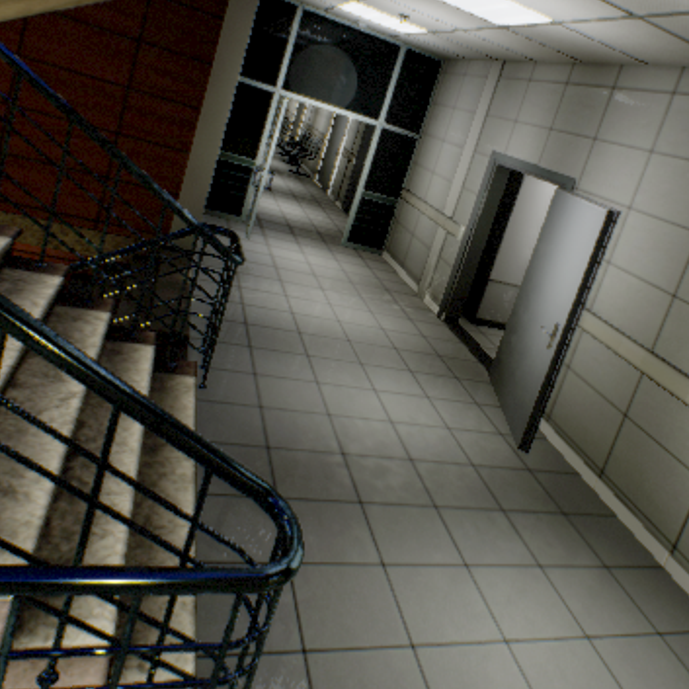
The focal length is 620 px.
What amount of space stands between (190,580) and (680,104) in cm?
463

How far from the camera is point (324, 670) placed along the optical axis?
9.32 ft

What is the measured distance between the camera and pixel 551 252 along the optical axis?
209 inches

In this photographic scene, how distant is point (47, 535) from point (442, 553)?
78.3 inches

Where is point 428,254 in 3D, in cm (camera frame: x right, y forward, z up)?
(119, 849, 127)

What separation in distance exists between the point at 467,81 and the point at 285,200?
510 cm

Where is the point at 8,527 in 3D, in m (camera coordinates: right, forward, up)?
(-1.08, 2.40, -0.57)

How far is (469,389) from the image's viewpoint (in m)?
5.97

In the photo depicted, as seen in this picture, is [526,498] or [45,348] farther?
[526,498]

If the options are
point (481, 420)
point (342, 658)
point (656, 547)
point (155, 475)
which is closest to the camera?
point (342, 658)

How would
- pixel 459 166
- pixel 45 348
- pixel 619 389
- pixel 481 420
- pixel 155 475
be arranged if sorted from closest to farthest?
pixel 45 348, pixel 155 475, pixel 619 389, pixel 481 420, pixel 459 166

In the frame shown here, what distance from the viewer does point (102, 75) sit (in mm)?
6631

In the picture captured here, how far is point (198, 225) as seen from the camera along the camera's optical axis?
410 centimetres

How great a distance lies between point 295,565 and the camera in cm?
186

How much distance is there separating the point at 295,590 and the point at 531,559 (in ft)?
4.86

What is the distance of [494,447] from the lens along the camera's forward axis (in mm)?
5007

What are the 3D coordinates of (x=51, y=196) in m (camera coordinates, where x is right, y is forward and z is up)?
(-3.06, 7.08, 1.65)

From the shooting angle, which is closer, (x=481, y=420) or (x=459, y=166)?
(x=481, y=420)

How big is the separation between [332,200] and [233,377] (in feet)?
31.7

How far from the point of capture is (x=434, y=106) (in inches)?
361

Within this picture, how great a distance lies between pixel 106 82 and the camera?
21.9ft

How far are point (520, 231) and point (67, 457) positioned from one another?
19.4 feet

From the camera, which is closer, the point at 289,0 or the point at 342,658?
the point at 342,658
